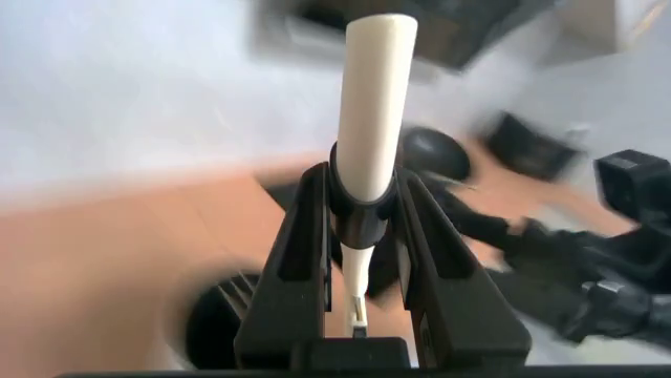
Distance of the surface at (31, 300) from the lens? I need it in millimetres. The distance from the camera to the surface at (31, 300) is 440 mm.
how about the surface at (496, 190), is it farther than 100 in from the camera No.
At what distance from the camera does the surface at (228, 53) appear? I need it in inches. Along the camera's viewing axis, the surface at (228, 53) is 25 in out.
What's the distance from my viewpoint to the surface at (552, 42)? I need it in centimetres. Along the camera's viewing axis, the surface at (552, 42) is 177 cm out.
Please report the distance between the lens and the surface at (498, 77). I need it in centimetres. The range from the camera to the surface at (498, 77) is 160 cm.
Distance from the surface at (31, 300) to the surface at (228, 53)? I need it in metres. The distance separating the surface at (228, 53) and the surface at (31, 300) is roughly 0.50 m.
